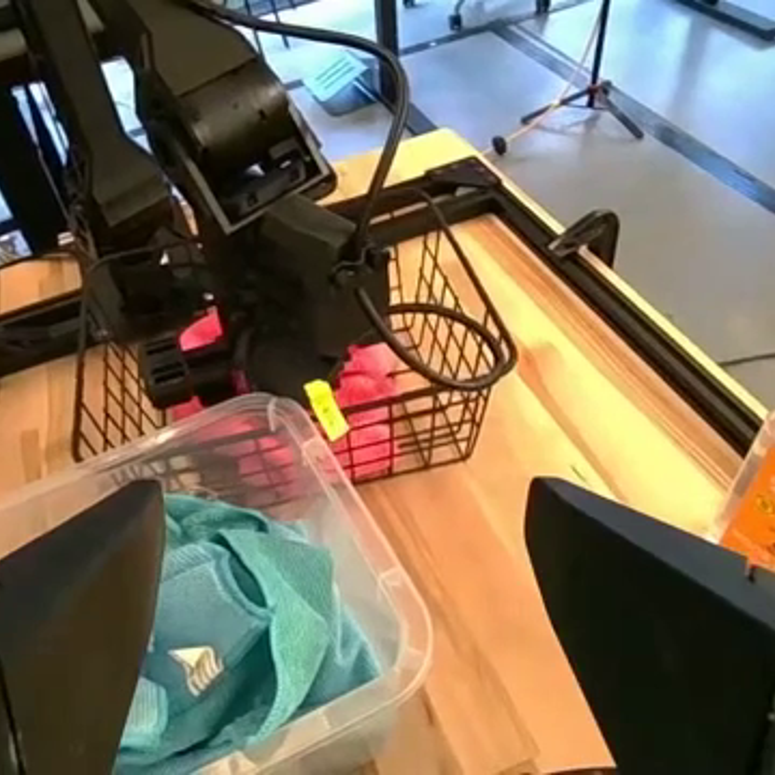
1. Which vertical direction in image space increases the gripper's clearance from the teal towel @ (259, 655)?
Up
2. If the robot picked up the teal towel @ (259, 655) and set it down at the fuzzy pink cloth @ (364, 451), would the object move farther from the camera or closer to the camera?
Farther
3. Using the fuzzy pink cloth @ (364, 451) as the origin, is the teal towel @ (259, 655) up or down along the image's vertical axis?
Down
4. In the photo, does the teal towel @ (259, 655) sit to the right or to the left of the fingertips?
Left
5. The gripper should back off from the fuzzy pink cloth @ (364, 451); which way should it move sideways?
Left
